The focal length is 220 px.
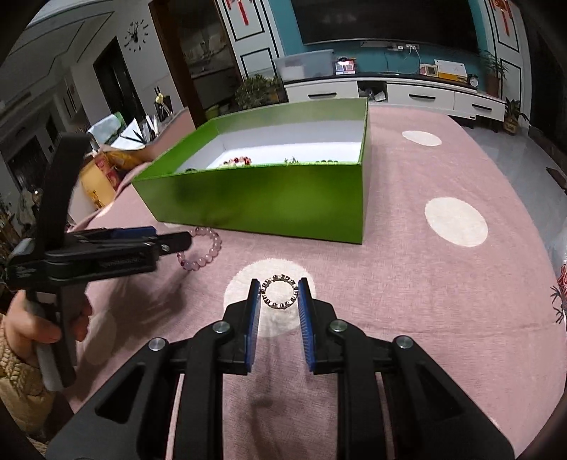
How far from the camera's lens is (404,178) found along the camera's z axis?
0.720 ft

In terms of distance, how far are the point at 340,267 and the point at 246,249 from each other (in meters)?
0.088

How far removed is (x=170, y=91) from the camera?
6.925ft

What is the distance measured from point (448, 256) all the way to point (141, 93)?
3.548 meters

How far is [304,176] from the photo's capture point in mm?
143

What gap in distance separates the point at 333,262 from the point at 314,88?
178.4cm

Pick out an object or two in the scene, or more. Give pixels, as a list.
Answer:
- silver ring [279,292]

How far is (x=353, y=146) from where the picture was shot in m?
0.295

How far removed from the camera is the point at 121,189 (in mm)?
450

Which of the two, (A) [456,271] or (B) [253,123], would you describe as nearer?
(A) [456,271]

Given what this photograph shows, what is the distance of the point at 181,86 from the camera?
2.093 meters

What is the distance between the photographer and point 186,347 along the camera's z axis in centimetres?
7.0

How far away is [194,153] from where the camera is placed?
0.334 meters

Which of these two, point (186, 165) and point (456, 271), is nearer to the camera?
point (456, 271)

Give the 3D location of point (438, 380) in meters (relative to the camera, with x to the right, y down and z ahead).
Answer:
(0.050, 0.048, 0.043)

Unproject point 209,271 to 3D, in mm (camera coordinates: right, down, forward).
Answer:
(-66, 38, 191)

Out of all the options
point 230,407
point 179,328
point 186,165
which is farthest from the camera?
point 186,165

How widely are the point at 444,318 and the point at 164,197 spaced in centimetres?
29.1
